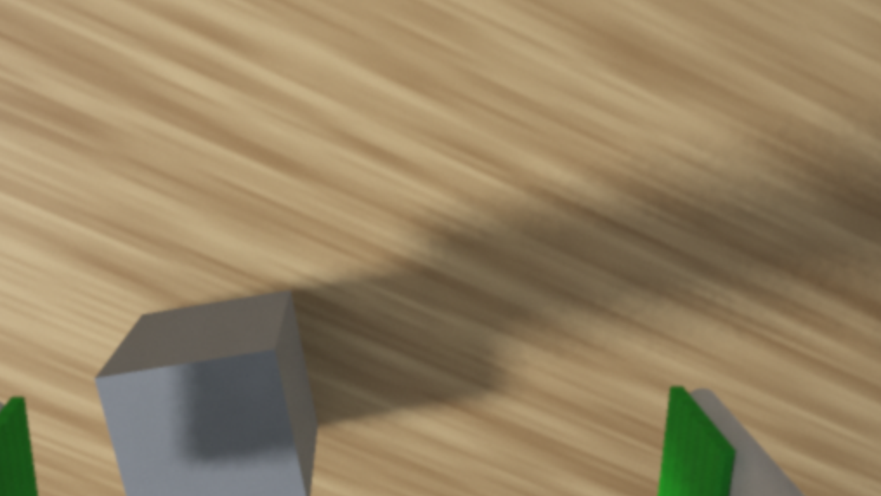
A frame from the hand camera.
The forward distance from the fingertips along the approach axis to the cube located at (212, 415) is 0.6 inches.
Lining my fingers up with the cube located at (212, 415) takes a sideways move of 0.8 inches left.
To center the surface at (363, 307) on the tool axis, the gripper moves 0.1 inches right and 0.2 inches up.
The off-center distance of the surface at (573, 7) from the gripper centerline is 1.4 inches right.
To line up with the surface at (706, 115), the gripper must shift right.
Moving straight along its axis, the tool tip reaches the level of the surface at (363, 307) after 1.7 inches.
